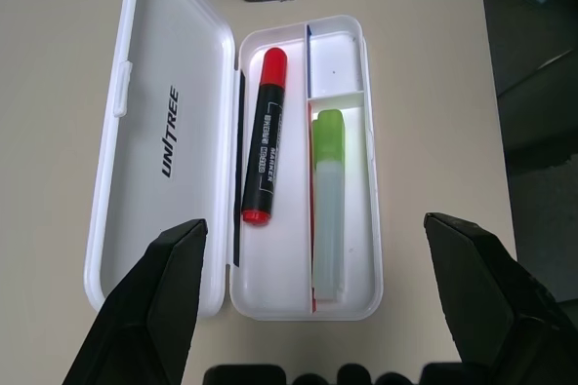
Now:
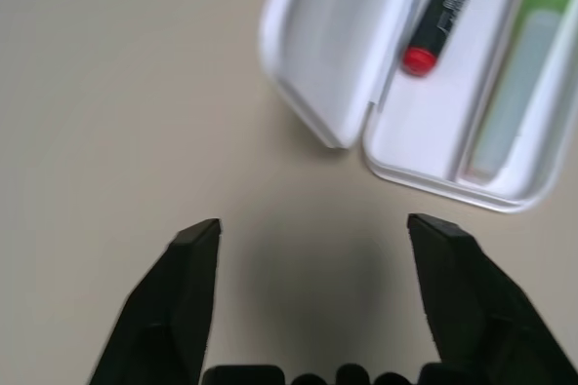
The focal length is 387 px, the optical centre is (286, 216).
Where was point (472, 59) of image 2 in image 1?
[295, 203]
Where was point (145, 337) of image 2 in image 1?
on the gripper
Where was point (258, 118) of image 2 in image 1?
hidden
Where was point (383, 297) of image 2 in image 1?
out of view
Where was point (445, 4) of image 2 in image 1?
[260, 170]
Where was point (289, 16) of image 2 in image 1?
[113, 262]
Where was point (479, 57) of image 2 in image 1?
[300, 200]
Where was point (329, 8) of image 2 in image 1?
[154, 227]
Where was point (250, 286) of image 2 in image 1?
out of view
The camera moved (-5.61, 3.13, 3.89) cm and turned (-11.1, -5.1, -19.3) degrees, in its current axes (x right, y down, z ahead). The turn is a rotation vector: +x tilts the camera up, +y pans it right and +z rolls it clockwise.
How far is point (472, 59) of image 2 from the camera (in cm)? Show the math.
Same point in image 1: (295, 203)
Lens distortion: small
With the camera's turn undone = (295, 203) rotated by (11.1, 5.1, 19.3) degrees = (346, 137)
Shift in x = 346 - 472 = -126 px
Pixels from centre = 346 - 286 = 60 px
Depth = (focal length * move right - pixels from centre * move ahead) / shift = (387 * (-5.61) - 60 * 3.89) / (-126) = (-2171.07 - 233.4) / (-126) = -2404.47 / (-126) = 19.1 cm
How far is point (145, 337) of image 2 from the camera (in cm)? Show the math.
Same point in image 1: it moves with the camera, so can't triangulate
Depth ~ 8.0 cm
